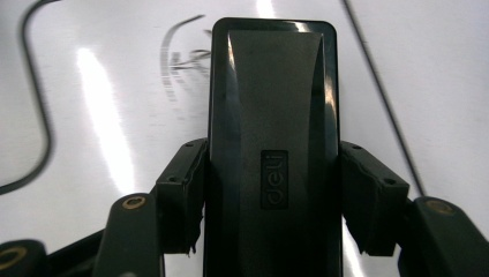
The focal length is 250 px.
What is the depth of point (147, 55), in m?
0.123
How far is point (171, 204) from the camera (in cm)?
6.3
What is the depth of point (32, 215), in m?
0.109
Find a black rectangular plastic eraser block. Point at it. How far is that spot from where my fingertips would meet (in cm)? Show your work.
Where the fingertips would meet: pixel (263, 152), depth ≈ 11.2 cm
Black rectangular plastic eraser block: pixel (273, 216), depth ≈ 7.7 cm
Ahead = object depth - fingertip depth = 7.7 - 11.2 = -3.5 cm
Right of the fingertips ≈ 0.0 cm
Down from the fingertips ≈ 1.8 cm
Straight-line distance = √(ahead² + right² + down²) = √((-3.5)² + 0.0² + 1.8²) = 3.9 cm
